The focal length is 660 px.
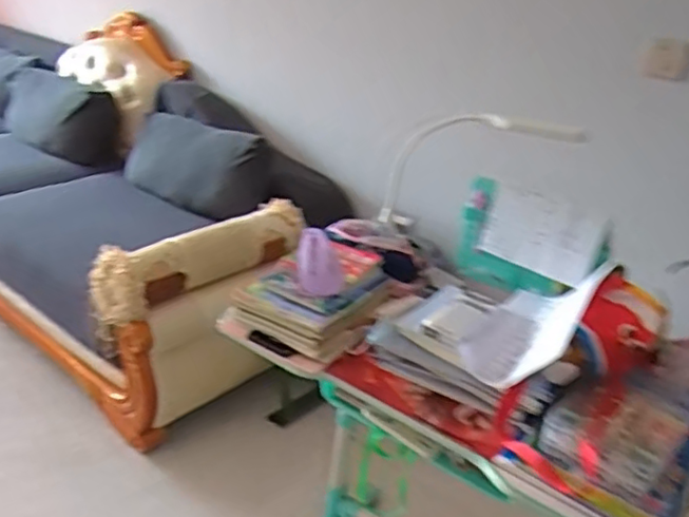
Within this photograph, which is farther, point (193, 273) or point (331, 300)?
point (193, 273)

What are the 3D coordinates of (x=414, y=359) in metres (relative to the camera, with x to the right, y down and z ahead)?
(0.114, 0.165, 1.084)

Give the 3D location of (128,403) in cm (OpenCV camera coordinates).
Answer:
(-54.9, 36.8, 168.3)

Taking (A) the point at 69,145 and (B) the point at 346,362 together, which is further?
(A) the point at 69,145

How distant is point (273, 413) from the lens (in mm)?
1912

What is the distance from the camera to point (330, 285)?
1.140m

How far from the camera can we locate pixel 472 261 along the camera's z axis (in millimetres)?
1294

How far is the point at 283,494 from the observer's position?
69.30 inches

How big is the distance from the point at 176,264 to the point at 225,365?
0.348 metres

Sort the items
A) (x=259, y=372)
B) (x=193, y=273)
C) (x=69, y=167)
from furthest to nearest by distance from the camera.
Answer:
(x=69, y=167)
(x=259, y=372)
(x=193, y=273)

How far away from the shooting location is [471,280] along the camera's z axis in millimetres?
1313

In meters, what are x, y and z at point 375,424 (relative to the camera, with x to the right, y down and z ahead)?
(0.052, 0.281, 1.121)

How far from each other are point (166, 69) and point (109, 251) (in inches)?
47.77

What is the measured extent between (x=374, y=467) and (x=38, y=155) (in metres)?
1.754

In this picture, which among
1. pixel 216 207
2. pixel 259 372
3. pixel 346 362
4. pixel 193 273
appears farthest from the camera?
pixel 216 207

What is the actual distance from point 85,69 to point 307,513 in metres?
1.980

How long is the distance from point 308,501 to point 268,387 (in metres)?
0.338

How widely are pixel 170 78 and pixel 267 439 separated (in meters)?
1.416

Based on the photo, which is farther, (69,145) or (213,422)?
(69,145)

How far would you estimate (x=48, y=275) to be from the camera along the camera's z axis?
1.961 m

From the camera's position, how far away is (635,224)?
1.872 metres

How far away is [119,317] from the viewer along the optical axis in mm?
1559

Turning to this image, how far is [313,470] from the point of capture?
1.866 meters
